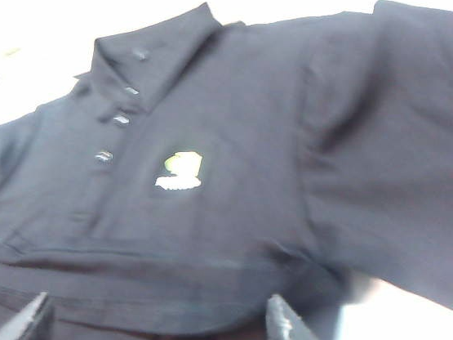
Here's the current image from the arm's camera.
Along the tool axis, the T-shirt at <143, 261> sits beyond the tool tip by 14.0 cm.
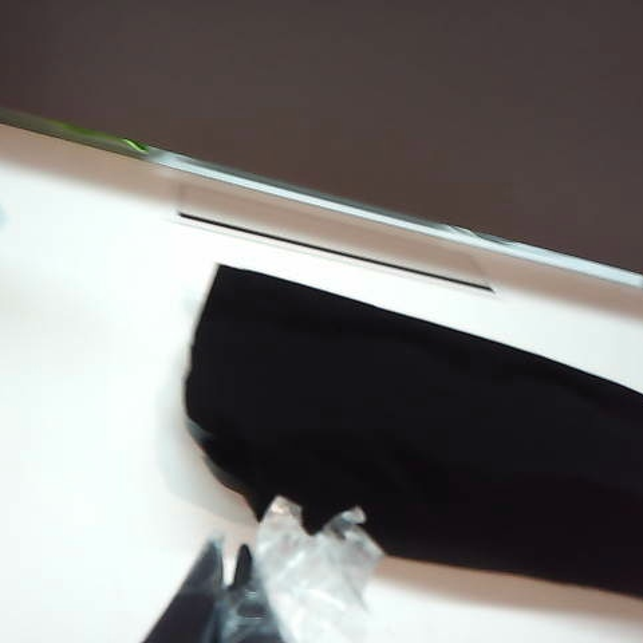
Along the tool axis, the T-shirt at <452, 442> sits beyond the tool tip by 26.8 cm.
